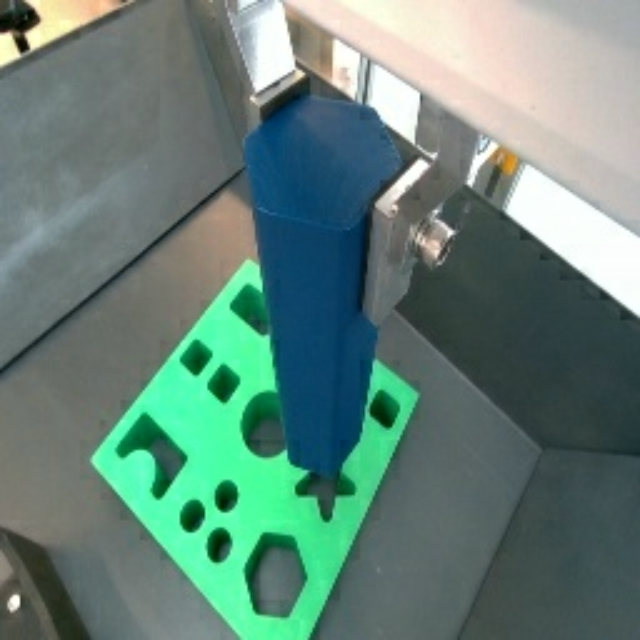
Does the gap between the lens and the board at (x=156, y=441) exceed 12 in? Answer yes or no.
yes
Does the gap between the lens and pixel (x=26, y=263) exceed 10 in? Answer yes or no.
yes
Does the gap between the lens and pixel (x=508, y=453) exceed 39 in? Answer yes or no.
no
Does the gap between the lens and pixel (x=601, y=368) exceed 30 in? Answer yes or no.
no
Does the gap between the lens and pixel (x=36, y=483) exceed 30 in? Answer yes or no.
no
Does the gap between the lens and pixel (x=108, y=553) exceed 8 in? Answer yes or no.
yes
